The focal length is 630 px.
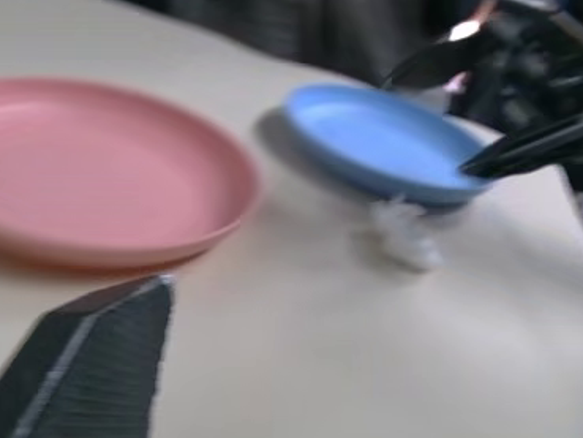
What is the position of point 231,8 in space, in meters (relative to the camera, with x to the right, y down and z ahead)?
(-0.083, -0.297, 0.900)

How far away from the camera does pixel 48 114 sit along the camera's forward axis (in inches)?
16.65

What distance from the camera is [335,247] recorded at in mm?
399

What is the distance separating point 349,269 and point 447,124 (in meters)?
0.311

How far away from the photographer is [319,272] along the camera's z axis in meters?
0.370

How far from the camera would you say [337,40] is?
2.915 feet

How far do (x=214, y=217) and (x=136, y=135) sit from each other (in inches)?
4.04

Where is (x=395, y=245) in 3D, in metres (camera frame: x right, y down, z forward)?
(0.068, 0.018, 0.401)

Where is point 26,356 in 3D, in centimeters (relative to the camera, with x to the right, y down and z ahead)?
(-2.9, 1.5, 7.1)

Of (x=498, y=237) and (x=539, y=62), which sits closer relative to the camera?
(x=539, y=62)

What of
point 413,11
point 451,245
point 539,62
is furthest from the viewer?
point 413,11

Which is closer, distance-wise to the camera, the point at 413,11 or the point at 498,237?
the point at 498,237

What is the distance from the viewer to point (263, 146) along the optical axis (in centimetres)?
49.8

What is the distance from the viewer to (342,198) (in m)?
0.460

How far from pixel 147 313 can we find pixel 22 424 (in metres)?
0.032

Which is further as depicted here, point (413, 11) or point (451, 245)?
point (413, 11)

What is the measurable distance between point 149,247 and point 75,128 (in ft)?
0.515

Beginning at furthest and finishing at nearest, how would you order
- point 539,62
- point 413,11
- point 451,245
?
point 413,11
point 451,245
point 539,62

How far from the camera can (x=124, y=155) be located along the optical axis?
0.417 metres

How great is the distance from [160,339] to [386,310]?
0.884ft

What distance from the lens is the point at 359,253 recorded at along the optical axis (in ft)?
1.307

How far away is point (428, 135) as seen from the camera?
0.630 metres

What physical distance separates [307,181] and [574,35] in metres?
0.208
